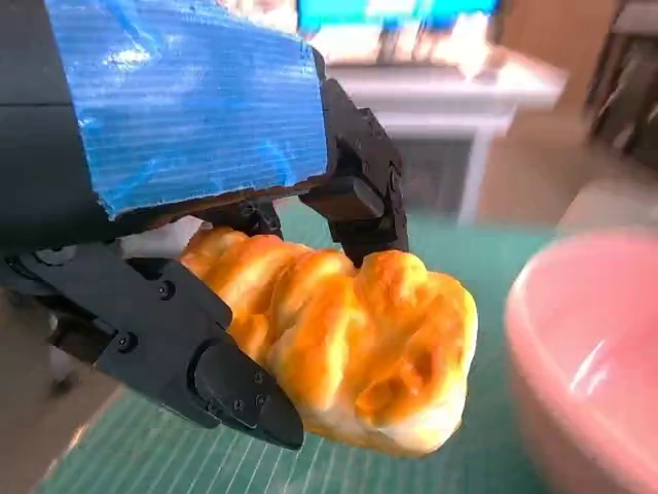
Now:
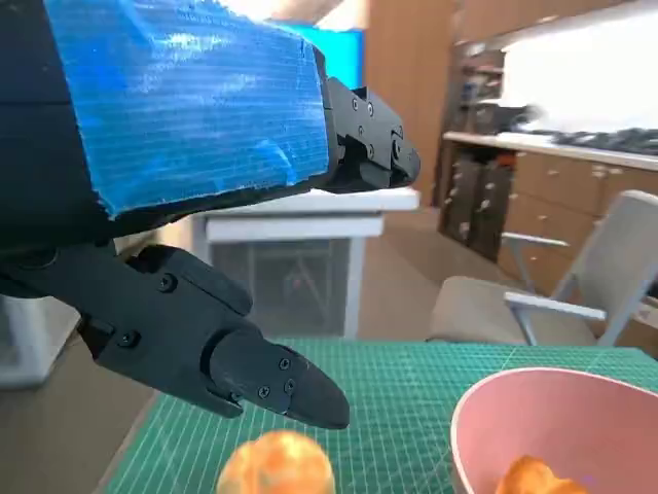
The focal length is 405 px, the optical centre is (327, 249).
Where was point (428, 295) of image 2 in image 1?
[561, 208]
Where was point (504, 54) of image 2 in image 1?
out of view
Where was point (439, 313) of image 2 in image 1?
[567, 220]
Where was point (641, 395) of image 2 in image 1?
out of view
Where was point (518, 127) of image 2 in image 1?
out of view
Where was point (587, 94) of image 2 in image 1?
out of view
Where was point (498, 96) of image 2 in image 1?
out of view
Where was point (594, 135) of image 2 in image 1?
out of view
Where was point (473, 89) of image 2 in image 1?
out of view
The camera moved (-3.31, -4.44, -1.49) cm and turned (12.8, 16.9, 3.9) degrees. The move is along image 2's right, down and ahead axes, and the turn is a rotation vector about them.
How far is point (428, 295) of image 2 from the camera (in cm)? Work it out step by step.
Match in image 1: (561, 208)
Lens distortion: small
Without the rotation = (561, 208) rotated by (-12.8, -16.9, -3.9) degrees = (421, 289)
Disparity in x = 421 − 428 = -7 px, too small to triangulate
Estimated depth ≈ 236.0 cm
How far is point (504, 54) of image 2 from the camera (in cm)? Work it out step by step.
Match in image 1: out of view, so can't triangulate
Estimated depth ≈ 319.8 cm
